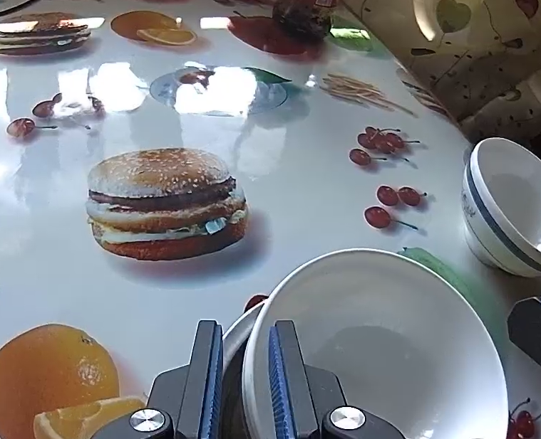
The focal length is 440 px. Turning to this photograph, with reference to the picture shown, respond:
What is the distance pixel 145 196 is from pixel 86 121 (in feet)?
0.25

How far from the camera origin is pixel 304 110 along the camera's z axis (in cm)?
34.3

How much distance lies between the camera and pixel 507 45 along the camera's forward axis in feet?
1.81

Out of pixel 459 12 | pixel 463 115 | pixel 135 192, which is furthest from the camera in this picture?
pixel 463 115

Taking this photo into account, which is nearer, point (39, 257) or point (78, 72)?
point (39, 257)

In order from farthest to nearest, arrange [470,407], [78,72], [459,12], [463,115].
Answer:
[463,115]
[459,12]
[78,72]
[470,407]

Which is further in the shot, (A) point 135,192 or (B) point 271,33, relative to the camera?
(B) point 271,33

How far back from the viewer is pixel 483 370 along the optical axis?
15.0cm

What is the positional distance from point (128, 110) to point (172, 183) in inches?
2.85

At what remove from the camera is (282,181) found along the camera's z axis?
11.22 inches

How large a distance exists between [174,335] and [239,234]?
0.07 m

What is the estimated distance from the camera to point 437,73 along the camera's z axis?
1.846ft

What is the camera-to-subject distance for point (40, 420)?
154mm

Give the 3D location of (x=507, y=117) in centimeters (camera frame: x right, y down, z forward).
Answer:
(34.5, -14.7, 55.5)

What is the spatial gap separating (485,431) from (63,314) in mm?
189

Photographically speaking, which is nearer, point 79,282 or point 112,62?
point 79,282

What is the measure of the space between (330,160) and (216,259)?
0.412ft

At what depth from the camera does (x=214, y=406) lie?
0.277 feet

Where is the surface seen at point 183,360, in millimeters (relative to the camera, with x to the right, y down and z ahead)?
(-40, 66, 194)

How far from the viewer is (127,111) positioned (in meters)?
0.28

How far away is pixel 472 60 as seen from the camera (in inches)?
21.65

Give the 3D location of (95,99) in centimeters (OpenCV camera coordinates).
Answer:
(-12.2, -8.6, 28.3)

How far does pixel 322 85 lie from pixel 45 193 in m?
0.25
